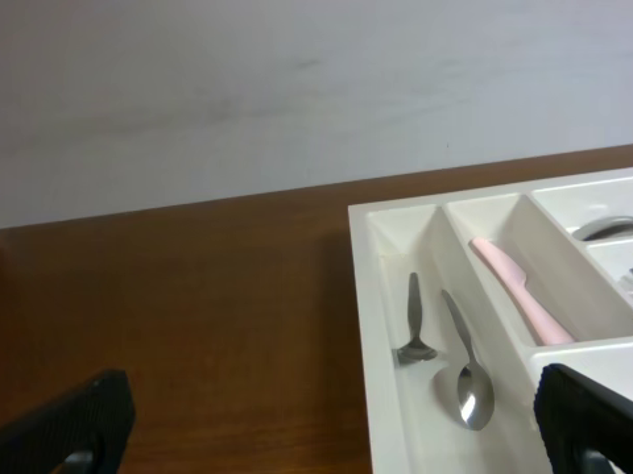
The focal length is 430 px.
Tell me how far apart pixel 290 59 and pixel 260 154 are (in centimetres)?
13.1

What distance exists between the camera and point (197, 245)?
0.52 meters

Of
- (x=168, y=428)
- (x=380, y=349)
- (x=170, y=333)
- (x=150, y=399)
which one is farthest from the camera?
(x=170, y=333)

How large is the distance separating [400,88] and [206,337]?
39.0 cm

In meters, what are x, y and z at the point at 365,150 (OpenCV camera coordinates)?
(0.069, -0.120, 0.592)

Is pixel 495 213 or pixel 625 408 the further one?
pixel 495 213

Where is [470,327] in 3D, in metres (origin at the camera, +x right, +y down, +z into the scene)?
(0.115, 0.068, 0.314)

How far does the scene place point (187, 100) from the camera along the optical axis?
1.863 feet

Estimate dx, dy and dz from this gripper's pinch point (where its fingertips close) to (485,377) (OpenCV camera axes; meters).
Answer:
(0.105, 0.056, 0.172)

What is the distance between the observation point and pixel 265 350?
13.70 inches

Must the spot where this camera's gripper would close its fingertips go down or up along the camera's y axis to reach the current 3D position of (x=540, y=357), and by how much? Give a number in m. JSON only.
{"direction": "down", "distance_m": 0.035}

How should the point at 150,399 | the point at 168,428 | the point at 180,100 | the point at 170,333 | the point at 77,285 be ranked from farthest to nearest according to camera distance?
the point at 180,100 → the point at 77,285 → the point at 170,333 → the point at 150,399 → the point at 168,428

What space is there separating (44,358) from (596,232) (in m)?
0.52

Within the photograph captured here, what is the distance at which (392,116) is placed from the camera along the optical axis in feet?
1.87

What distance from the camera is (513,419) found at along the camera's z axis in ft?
0.79

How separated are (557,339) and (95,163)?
1.958 ft

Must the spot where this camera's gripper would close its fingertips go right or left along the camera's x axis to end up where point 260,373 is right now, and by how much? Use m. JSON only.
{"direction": "left", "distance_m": 0.046}

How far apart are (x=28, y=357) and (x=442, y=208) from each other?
40.0 centimetres

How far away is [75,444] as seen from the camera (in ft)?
0.26

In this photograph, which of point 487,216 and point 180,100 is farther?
point 180,100

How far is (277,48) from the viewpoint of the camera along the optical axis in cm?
53.6

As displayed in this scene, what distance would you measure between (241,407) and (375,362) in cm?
11.1

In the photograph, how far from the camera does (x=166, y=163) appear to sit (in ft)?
1.99

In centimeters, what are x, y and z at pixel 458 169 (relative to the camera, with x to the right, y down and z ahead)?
(19.9, -9.5, 59.1)

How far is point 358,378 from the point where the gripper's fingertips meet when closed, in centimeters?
22.4

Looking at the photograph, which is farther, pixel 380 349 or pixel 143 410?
pixel 143 410

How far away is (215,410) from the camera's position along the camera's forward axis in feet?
1.00
